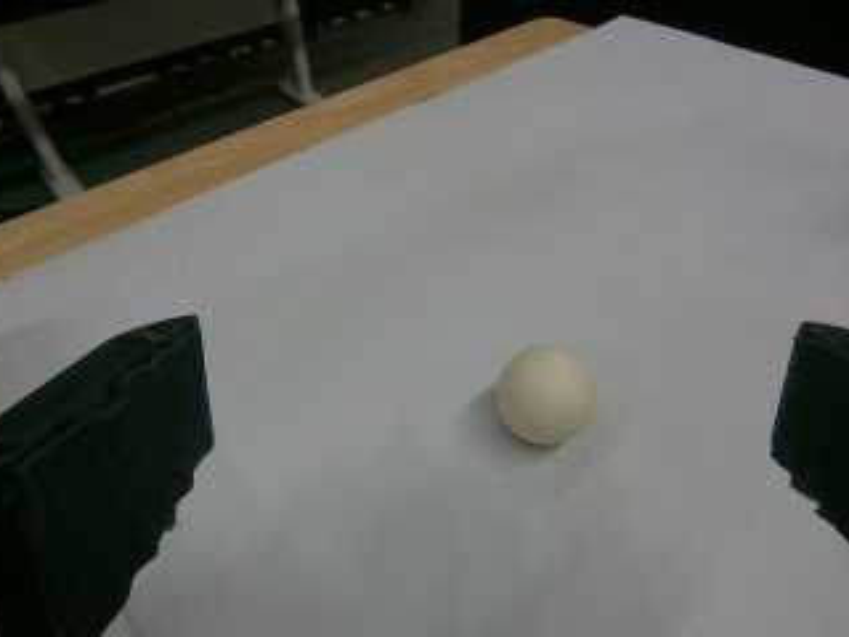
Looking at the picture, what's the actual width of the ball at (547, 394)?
0.040 m.
